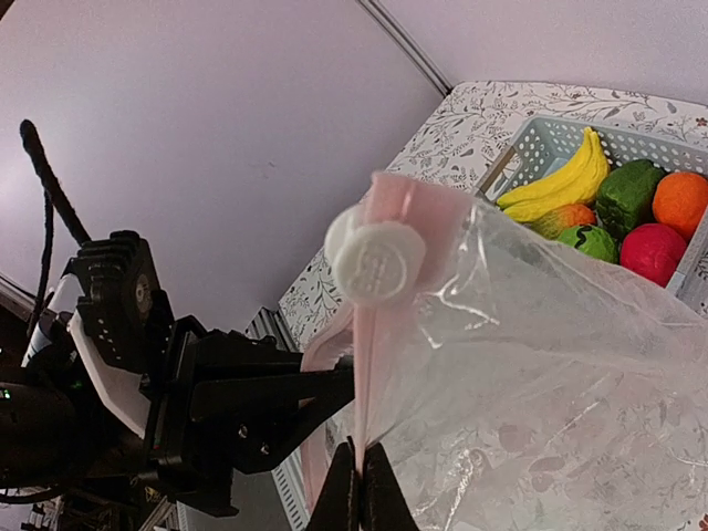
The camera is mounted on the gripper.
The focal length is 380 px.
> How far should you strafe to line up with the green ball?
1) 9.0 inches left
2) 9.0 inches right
2
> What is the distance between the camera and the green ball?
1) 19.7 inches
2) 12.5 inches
2
